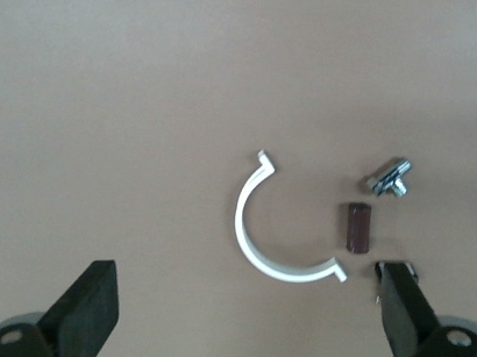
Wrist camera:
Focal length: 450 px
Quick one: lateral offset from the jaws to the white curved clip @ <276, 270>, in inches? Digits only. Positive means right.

0.3

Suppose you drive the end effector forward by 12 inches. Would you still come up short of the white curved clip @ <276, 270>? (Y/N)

Y

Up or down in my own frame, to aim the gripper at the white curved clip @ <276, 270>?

down

